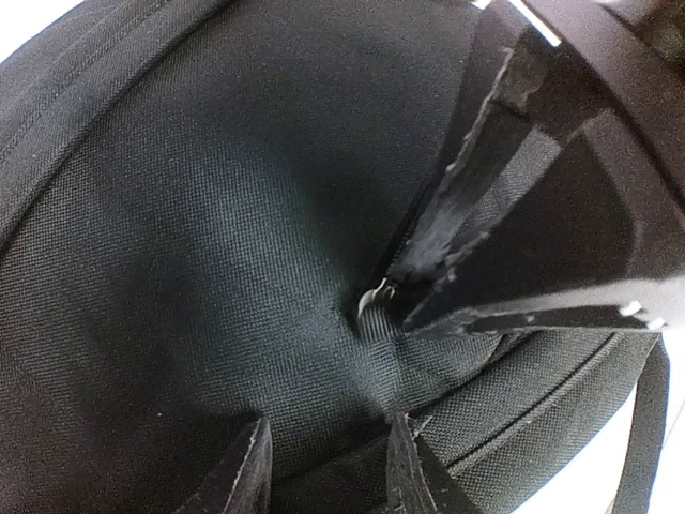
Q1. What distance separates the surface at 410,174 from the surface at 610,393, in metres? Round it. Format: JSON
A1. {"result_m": 0.12}

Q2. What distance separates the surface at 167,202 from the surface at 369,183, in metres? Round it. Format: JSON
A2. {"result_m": 0.07}

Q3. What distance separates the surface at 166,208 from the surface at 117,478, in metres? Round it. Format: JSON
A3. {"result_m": 0.09}

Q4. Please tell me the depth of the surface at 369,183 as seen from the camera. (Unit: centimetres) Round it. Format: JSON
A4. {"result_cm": 12}

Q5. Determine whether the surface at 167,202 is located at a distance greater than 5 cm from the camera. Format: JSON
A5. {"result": true}

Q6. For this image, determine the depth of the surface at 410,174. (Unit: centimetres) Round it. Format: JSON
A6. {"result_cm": 12}

